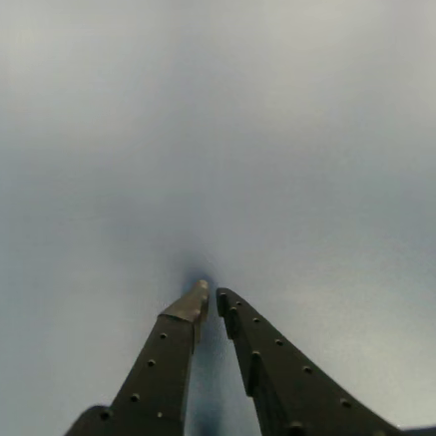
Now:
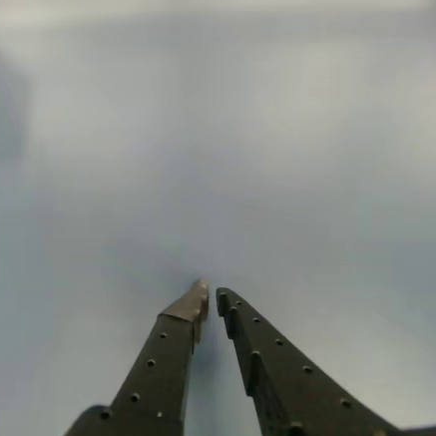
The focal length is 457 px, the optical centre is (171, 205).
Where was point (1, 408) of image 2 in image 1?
out of view
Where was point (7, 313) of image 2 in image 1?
out of view
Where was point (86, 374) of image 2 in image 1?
out of view
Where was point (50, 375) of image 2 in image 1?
out of view
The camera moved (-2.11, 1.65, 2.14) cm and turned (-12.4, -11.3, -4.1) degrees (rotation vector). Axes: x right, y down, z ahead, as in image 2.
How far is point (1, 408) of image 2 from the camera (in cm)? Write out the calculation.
In image 1: out of view, so can't triangulate
Estimated depth ≈ 14.8 cm
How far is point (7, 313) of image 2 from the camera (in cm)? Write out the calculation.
In image 1: out of view, so can't triangulate
Estimated depth ≈ 15.8 cm
